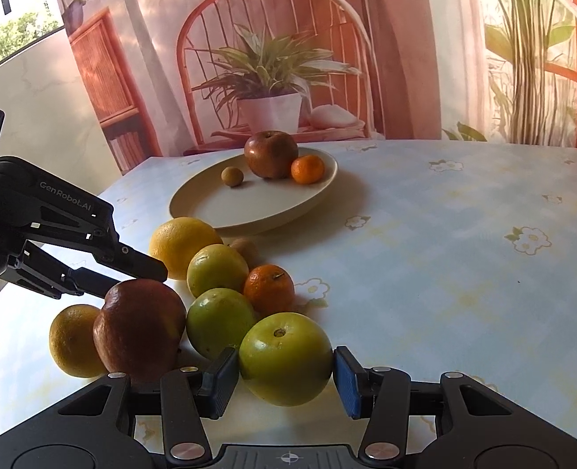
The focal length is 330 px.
The camera sees point x=310, y=131 at a depth of 24.9in.
Relative to the camera, point x=514, y=126 sits at a depth of 19.2in.
Given point x=461, y=297 and point x=181, y=262, the farther one from the lens is point x=181, y=262.
